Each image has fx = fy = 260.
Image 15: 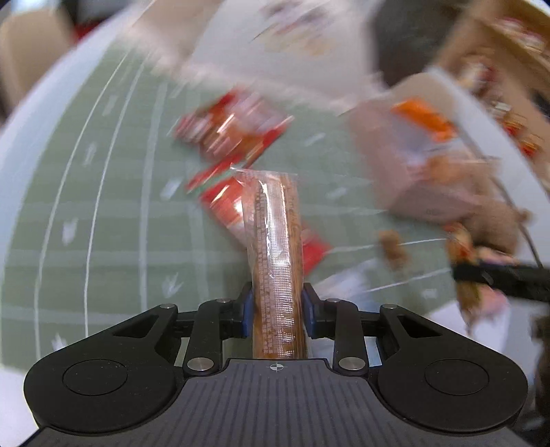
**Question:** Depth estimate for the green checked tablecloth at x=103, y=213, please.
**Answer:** 18.9 cm.

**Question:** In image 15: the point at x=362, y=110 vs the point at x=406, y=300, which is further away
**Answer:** The point at x=362, y=110.

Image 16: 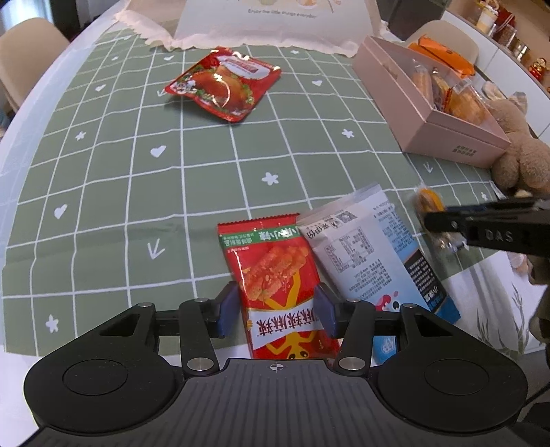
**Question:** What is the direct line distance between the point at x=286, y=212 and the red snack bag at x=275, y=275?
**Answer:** 6.3 cm.

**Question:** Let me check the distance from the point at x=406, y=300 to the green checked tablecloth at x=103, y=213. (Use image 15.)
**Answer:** 32.4 cm.

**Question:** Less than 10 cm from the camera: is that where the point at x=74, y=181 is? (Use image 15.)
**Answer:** No.

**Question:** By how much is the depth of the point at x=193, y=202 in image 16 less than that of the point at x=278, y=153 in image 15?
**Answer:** 11.9 cm.

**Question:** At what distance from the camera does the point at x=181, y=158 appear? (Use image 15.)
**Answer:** 25.3 cm.

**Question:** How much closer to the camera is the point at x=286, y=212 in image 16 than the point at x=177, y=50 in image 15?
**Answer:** 17.2 cm.

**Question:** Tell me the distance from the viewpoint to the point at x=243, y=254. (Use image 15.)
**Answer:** 22.0 cm.

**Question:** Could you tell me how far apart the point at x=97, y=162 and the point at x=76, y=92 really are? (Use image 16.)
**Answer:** 17.4 cm.

